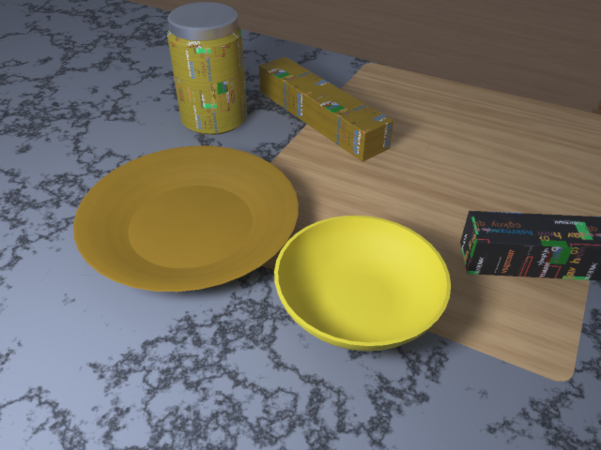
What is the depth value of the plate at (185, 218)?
54.3 cm.
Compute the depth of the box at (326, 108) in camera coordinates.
63.4 cm.
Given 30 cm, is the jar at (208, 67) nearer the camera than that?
No.
